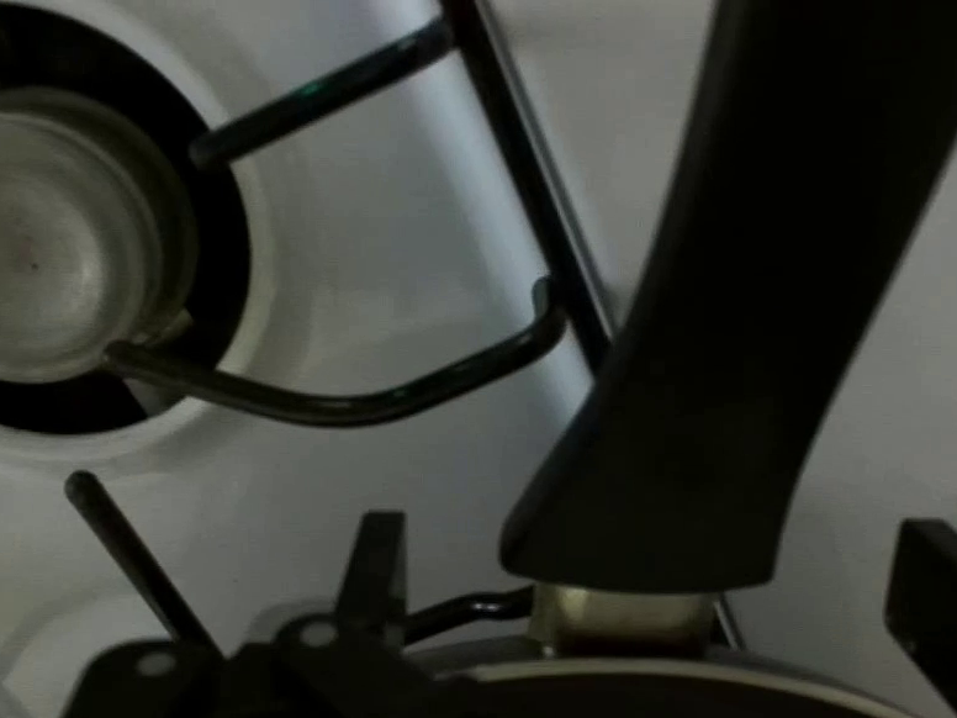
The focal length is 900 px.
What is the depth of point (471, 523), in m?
0.26
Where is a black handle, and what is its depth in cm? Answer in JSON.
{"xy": [750, 333], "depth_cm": 12.2}
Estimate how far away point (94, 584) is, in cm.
25.8
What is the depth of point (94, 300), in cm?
21.0
